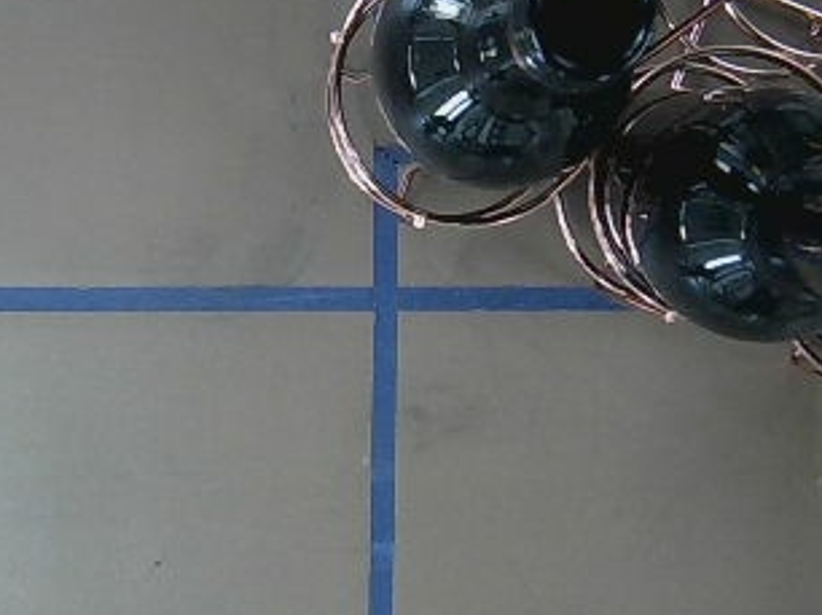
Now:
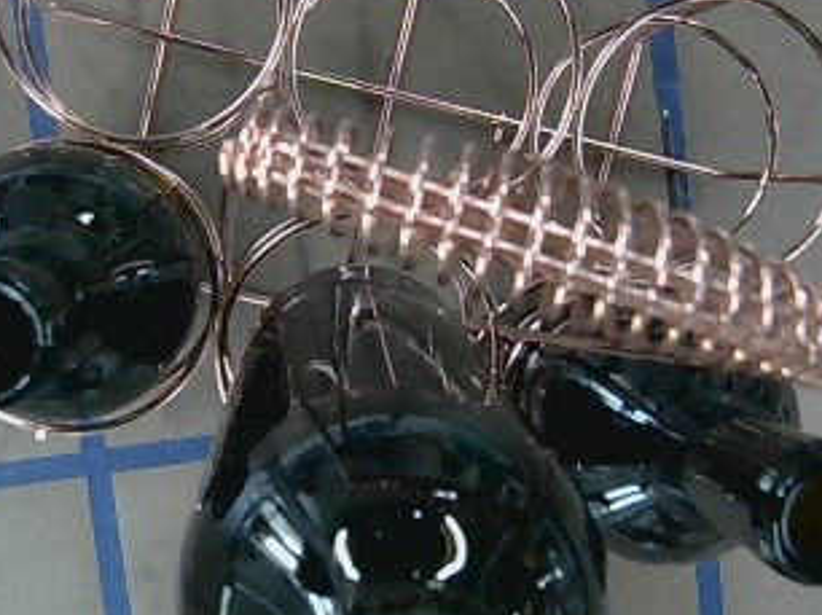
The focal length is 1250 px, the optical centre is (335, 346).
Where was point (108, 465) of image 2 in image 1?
[397, 303]
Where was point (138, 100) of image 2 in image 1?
out of view
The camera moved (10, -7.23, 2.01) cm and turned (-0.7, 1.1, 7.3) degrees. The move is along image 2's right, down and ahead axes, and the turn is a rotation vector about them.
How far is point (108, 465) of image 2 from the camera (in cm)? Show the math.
Match in image 1: (397, 303)
Lens distortion: small
Corrected for the turn = (397, 303) rotated by (0.7, -1.1, -7.3) degrees = (366, 282)
Parallax in x = 366 - 108 = 258 px
Pixels from centre = 366 - 335 = 31 px
Depth = (focal length * move right - pixels from centre * move ahead) / parallax = (1250 * 10 - 31 * 2.01) / 258 = (12500 - 62.31) / 258 = 12437.69 / 258 = 48.2 cm
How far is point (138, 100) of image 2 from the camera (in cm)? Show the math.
Match in image 1: out of view, so can't triangulate
Depth by eye: about 46.7 cm
